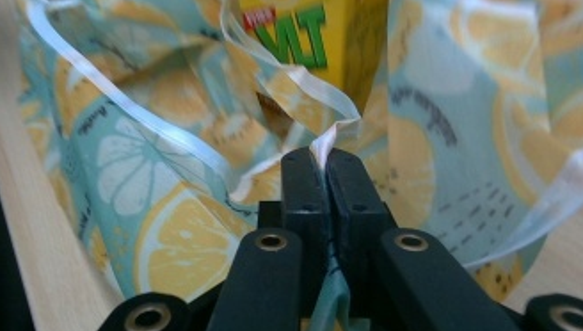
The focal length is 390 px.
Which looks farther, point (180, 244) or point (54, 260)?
point (54, 260)

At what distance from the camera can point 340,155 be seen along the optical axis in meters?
0.11

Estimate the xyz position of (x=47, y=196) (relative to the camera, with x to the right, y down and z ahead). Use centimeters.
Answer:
(-14.0, 1.8, 21.8)

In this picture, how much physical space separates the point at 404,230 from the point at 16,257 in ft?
0.69

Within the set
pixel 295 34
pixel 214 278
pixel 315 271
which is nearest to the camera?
pixel 315 271

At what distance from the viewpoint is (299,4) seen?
0.17 m

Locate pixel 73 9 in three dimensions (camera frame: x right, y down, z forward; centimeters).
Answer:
(-12.8, -9.2, 22.1)

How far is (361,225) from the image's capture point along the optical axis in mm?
78

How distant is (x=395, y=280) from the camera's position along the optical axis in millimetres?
63

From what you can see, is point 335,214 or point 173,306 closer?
point 173,306

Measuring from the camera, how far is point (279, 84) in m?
0.18

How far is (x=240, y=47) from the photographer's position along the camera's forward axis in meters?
0.20

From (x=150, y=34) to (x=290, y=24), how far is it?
4.03 inches

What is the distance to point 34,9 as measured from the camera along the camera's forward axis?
20.8 cm

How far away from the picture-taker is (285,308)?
0.179 ft

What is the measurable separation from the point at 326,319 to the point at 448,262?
28 millimetres

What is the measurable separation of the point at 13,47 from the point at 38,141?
0.446ft

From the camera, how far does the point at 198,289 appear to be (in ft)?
0.37

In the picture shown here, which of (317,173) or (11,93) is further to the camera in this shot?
(11,93)

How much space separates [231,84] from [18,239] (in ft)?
0.47

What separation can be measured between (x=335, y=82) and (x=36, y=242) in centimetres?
17.6

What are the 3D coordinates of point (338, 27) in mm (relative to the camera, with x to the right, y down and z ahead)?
(20, -59, 163)

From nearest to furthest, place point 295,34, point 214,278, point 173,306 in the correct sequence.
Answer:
point 173,306 < point 214,278 < point 295,34
